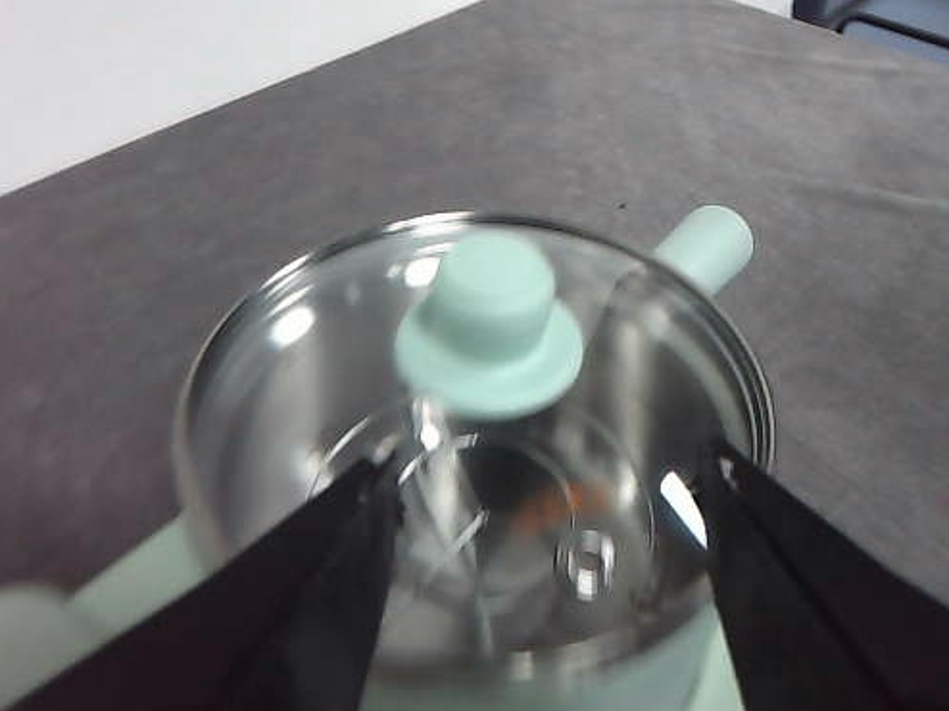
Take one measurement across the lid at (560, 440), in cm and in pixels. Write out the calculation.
Physical span ≈ 15.5 cm
Edge pixels: (175, 450), (770, 436)
Span in pixels = √((770 − 175)² + (450 − 436)²) = 595 px
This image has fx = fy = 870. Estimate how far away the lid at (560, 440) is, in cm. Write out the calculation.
Distance = focal length × physical span / span in pixels = 870 × 15.5 / 595 = 22.7 cm
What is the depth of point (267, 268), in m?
0.495
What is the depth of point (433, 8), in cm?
76.5
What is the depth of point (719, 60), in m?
0.747
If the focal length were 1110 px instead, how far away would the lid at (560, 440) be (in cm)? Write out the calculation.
Distance = focal length × physical span / span in pixels = 1110 × 15.5 / 595 = 28.9 cm
